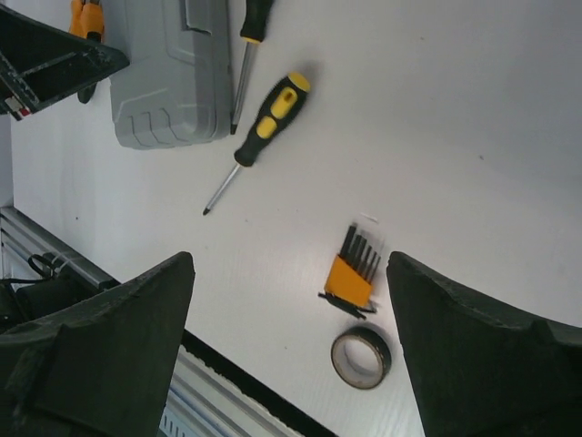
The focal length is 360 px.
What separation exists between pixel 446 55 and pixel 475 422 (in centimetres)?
19.2

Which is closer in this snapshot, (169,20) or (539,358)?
(539,358)

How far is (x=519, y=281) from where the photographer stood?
0.196 m

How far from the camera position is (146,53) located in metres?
0.283

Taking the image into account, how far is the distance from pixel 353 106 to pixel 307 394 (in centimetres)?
22.9

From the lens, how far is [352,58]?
235mm

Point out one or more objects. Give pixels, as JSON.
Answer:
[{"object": "dark ring", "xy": [361, 358]}]

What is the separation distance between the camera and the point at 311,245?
272 millimetres

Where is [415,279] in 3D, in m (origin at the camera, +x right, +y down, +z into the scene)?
(0.040, 0.020, 0.117)

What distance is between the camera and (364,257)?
0.244 m

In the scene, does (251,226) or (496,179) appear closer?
(496,179)

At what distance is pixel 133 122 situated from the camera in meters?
0.305

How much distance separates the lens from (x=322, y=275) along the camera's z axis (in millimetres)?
270

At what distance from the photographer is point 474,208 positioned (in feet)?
0.671

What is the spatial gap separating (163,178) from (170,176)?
0.013 metres

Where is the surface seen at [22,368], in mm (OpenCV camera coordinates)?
(-42, 23, 55)

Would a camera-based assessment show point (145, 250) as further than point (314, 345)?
Yes

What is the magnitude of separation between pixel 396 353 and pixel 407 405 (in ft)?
0.121
